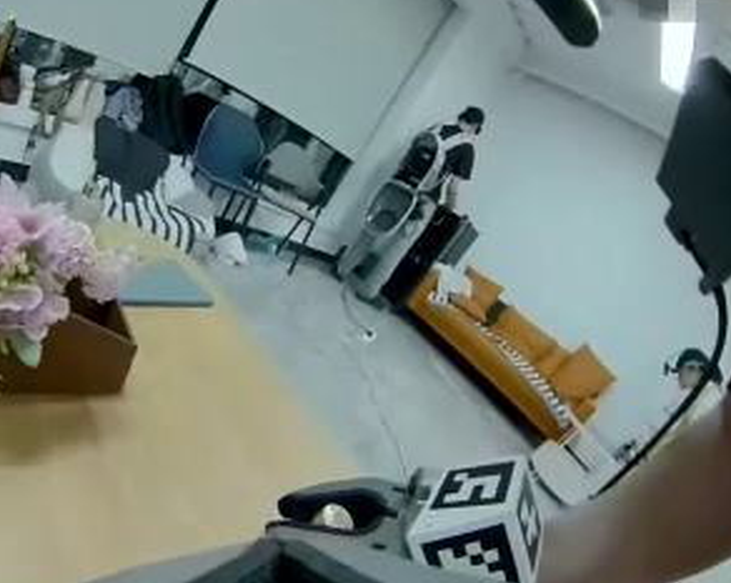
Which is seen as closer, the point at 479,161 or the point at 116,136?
the point at 116,136

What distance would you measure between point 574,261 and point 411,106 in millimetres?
2005

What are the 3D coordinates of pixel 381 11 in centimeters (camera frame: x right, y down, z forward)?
(21.3, -221.3, 274.6)

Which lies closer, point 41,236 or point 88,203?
point 41,236

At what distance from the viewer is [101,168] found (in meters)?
1.564

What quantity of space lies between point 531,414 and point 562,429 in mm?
249

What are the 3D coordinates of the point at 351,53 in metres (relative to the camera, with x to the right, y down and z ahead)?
(-0.043, -1.869, 2.810)

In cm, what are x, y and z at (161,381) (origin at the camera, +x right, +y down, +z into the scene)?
(-24.7, 10.7, 40.4)

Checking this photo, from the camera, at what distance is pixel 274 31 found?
2.307m

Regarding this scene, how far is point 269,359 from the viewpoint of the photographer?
2.014 feet

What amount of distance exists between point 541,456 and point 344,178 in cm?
281.0

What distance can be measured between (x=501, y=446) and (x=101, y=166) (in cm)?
288.8

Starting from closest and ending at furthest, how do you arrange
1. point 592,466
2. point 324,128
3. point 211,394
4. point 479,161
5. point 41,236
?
point 41,236 < point 211,394 < point 592,466 < point 324,128 < point 479,161

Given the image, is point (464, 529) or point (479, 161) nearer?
point (464, 529)

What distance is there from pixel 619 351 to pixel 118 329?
379.1 cm

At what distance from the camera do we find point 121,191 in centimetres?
155.0

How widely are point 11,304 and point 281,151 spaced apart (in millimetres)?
2661

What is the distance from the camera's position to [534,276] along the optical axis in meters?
3.631

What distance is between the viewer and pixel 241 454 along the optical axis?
1.279ft

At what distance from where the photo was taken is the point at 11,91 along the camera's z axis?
4.211ft

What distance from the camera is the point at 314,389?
5.152 ft

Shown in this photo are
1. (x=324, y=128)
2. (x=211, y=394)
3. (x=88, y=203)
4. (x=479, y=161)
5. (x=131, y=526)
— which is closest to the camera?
(x=131, y=526)

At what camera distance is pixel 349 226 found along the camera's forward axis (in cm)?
361.3
